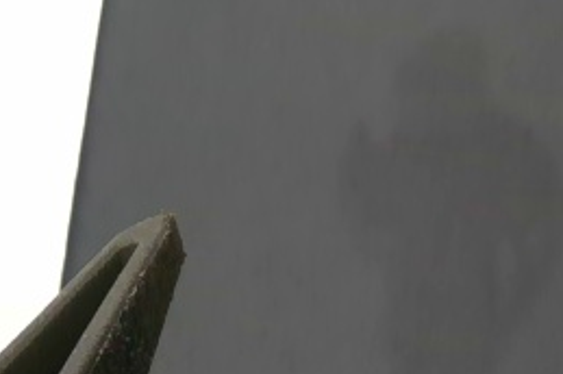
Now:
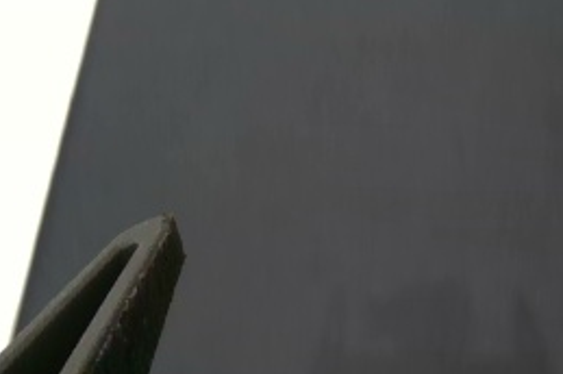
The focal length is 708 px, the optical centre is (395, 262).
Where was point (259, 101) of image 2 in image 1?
[279, 208]
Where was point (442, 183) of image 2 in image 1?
[468, 338]
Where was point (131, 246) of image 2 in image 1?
on the gripper
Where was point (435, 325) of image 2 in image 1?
out of view
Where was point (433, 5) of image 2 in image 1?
[481, 95]
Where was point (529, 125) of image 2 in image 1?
out of view
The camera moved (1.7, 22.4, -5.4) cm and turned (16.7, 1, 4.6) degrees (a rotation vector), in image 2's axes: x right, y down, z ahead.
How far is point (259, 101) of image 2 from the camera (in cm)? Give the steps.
Same point in image 1: (279, 208)
Lens distortion: small
Corrected for the turn = (279, 208) rotated by (-16.7, -1, -4.6) degrees = (268, 427)
Shift in y = 427 - 101 = 326 px
Pixels from centre = 427 - 262 = 165 px
Depth = (focal length * move down - pixels from centre * move ahead) / shift = (708 * 22.4 - 165 * (-5.4)) / 326 = (15859.2 - (-891)) / 326 = 16750.2 / 326 = 51.4 cm
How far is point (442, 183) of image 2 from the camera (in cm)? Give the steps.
Same point in image 1: (468, 338)
Lens distortion: small
Corrected for the turn = (468, 338) rotated by (-16.7, -1, -4.6) degrees = (476, 553)
Shift in y = 553 - 183 = 370 px
Pixels from centre = 553 - 262 = 291 px
Depth = (focal length * move down - pixels from centre * move ahead) / shift = (708 * 22.4 - 291 * (-5.4)) / 370 = (15859.2 - (-1571.4)) / 370 = 17430.6 / 370 = 47.1 cm
